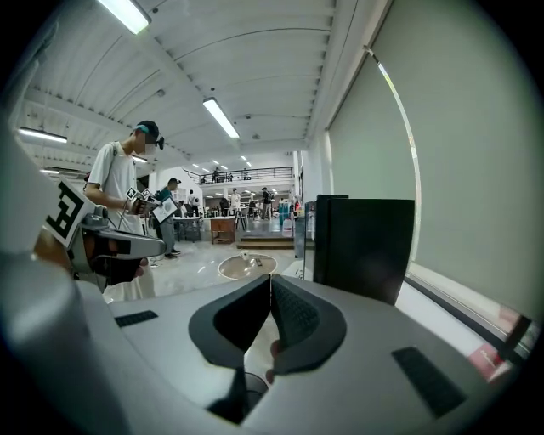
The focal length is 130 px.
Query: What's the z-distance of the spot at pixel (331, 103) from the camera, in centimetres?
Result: 152 centimeters
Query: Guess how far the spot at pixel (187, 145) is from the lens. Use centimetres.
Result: 297 centimeters
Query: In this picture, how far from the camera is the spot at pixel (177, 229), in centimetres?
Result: 373 centimeters
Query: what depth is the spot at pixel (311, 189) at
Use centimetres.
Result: 324 centimeters
